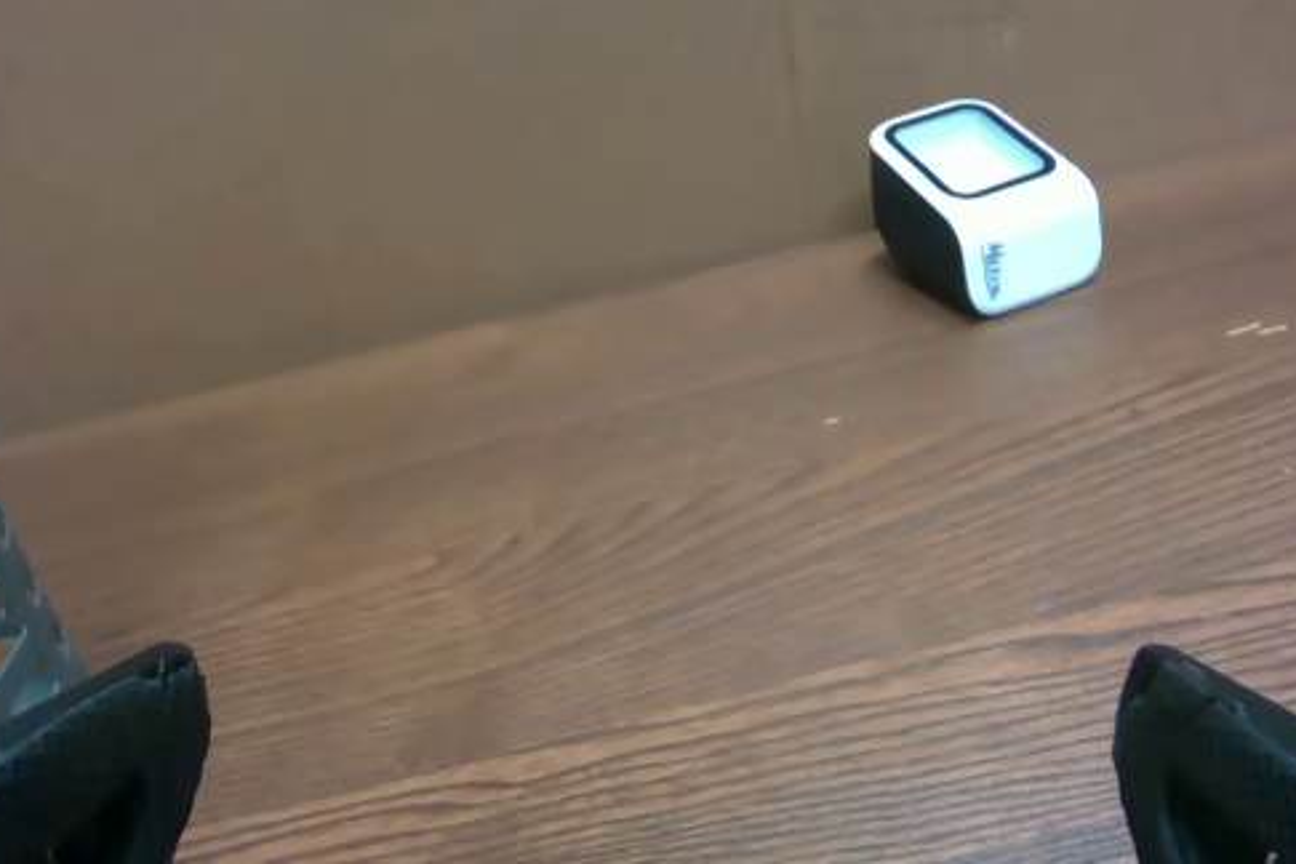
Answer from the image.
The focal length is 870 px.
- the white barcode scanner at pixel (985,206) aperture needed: 11.3 cm.
